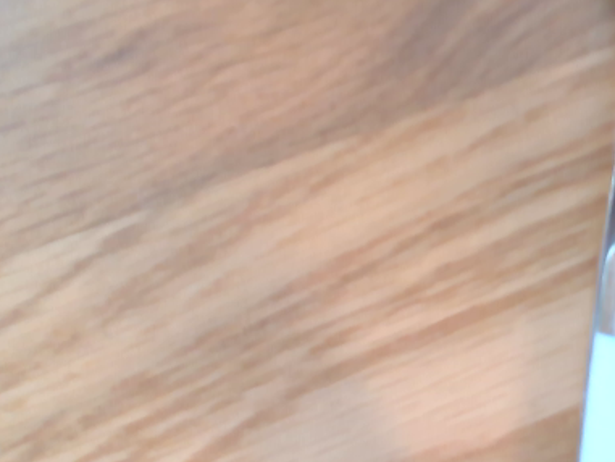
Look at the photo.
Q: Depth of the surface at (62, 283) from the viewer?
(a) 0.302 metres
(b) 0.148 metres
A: (b)
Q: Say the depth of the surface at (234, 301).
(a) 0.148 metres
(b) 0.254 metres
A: (a)
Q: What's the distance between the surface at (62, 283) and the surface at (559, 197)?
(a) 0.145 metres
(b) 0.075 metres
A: (b)
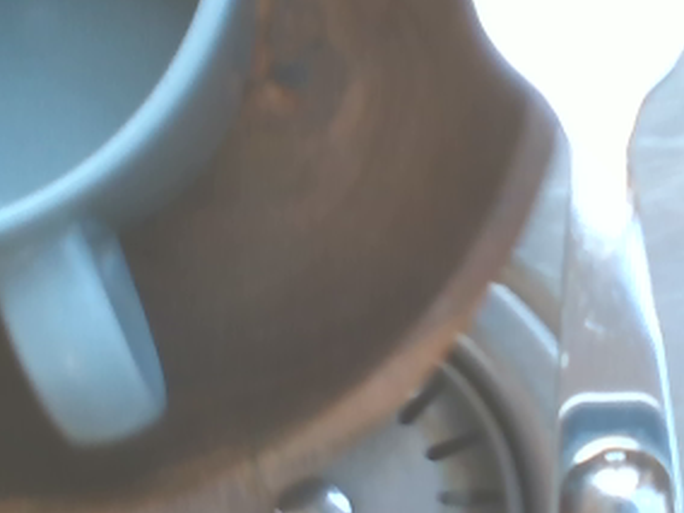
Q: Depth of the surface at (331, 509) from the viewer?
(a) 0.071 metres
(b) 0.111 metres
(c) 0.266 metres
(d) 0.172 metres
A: (c)
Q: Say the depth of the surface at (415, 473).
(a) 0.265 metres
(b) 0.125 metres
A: (a)
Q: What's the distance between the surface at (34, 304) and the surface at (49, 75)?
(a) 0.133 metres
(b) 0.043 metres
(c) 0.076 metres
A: (c)
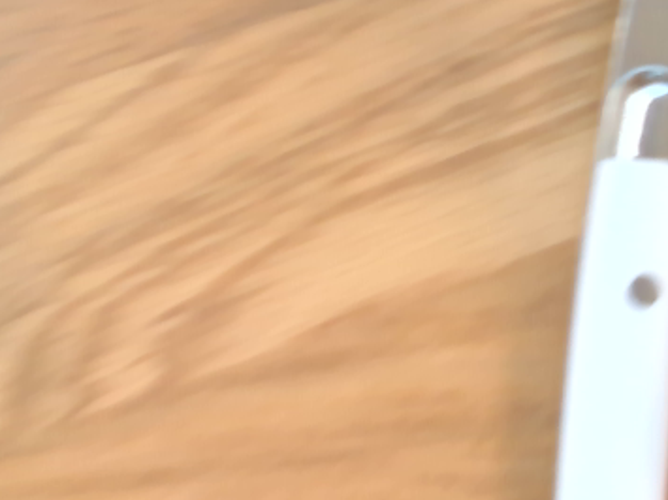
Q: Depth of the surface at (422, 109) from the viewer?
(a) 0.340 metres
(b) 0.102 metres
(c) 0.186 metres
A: (c)
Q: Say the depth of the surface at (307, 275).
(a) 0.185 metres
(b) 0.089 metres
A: (a)
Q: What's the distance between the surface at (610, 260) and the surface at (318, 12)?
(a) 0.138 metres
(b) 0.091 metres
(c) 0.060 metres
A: (c)
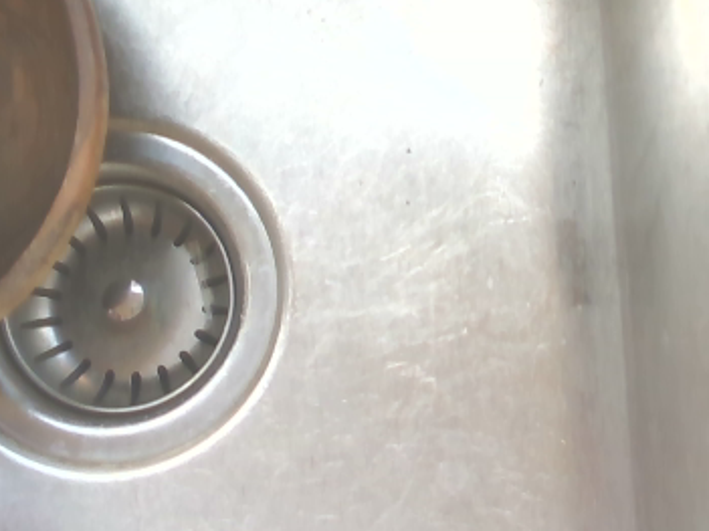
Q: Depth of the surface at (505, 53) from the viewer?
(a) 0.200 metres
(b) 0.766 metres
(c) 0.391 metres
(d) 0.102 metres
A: (c)
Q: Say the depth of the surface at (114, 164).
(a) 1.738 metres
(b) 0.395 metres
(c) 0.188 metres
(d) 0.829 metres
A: (b)
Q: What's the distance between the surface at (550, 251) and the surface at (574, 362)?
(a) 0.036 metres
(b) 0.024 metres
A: (a)
